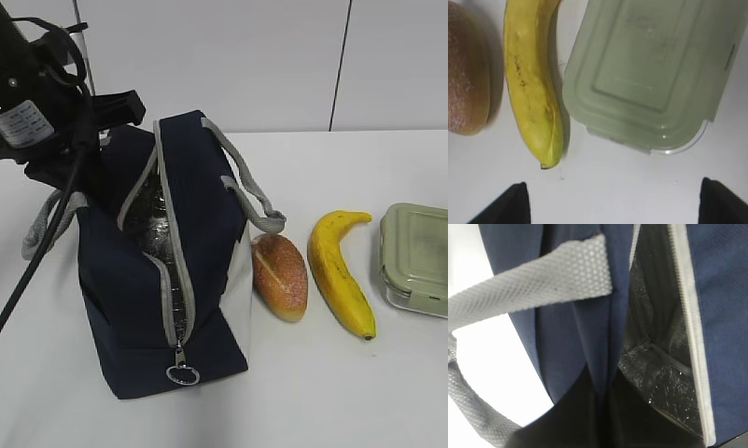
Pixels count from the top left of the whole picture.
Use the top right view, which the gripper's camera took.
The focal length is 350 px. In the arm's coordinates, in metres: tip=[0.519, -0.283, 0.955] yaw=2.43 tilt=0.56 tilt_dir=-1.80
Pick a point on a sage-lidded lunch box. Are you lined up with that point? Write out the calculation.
Sage-lidded lunch box: pixel (662, 56)
Spot straight below the gripper: (666, 176)
Error right in the image ~ 0.005 m
Error up in the image ~ 0.080 m
Image right, in the arm's axes = (cos(yaw), sin(yaw)) = (cos(2.43), sin(2.43)) = (-0.757, 0.653)
Image up, in the arm's axes = (-sin(yaw), cos(yaw)) = (-0.653, -0.757)
Move = error right * image right + error up * image up = 0.005 * (-0.757, 0.653) + 0.080 * (-0.653, -0.757) = (-0.056, -0.057) m
New position = tip + move = (0.519, -0.283) + (-0.056, -0.057) = (0.463, -0.340) m
Distance to move = sqrt((-0.056)**2 + (-0.057)**2) = 0.080 m
Lined up (within 0.02 m)? 0.080 >= 0.02, so no
